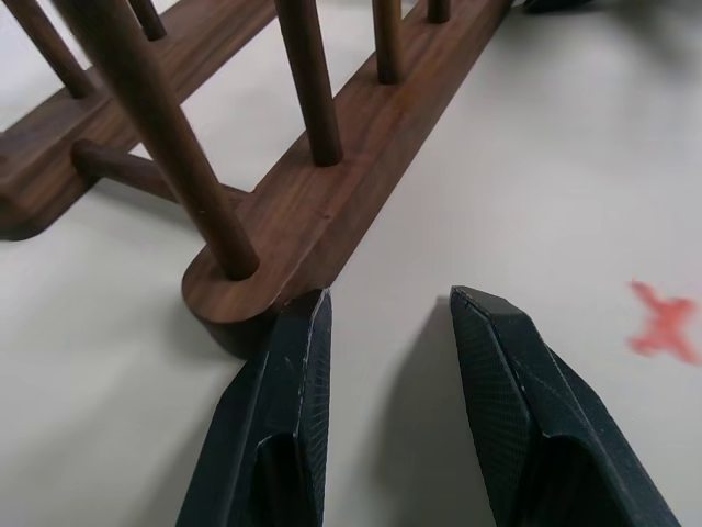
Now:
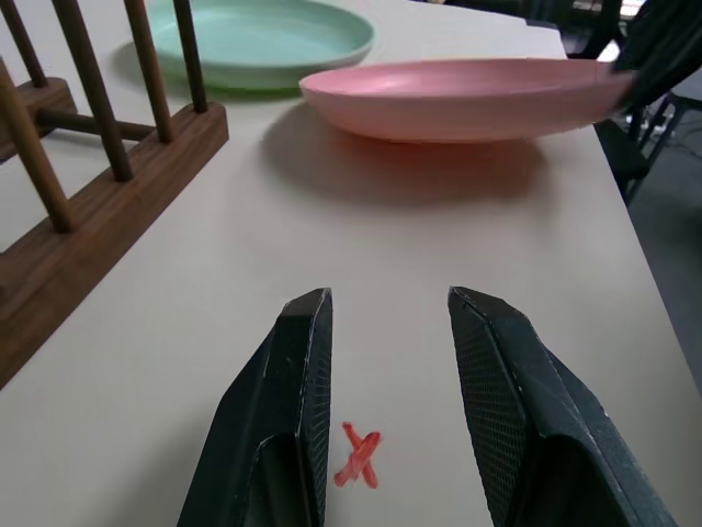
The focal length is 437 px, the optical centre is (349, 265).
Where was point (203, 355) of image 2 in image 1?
[521, 222]
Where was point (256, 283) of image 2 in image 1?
[568, 141]
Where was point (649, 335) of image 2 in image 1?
out of view
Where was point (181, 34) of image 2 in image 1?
out of view
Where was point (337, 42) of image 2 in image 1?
out of view
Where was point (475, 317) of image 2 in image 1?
on the gripper
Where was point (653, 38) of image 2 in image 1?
out of view
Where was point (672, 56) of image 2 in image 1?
out of view
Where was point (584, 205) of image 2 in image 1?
out of view
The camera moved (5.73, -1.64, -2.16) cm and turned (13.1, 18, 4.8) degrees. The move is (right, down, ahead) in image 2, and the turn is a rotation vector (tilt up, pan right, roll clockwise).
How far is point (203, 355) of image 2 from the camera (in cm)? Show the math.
Match in image 1: (521, 222)
Lens distortion: small
With the camera's turn undone = (521, 222) rotated by (-13.1, -18, -4.8) degrees = (376, 315)
Shift in x = 376 − 203 = 173 px
Pixels from centre = 376 − 349 = 27 px
Depth = (focal length × move right − pixels from centre × move ahead) / shift = (437 × 5.73 − 27 × (-2.16)) / 173 = (2504.01 − (-58.32)) / 173 = 2562.33 / 173 = 14.8 cm
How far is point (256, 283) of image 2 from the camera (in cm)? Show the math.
Match in image 1: (568, 141)
Lens distortion: small
With the camera's turn undone = (568, 141) rotated by (-13.1, -18, -4.8) degrees = (405, 241)
Shift in x = 405 − 256 = 149 px
Pixels from centre = 405 − 349 = 56 px
Depth = (focal length × move right − pixels from centre × move ahead) / shift = (437 × 5.73 − 56 × (-2.16)) / 149 = (2504.01 − (-120.96)) / 149 = 2624.97 / 149 = 17.6 cm
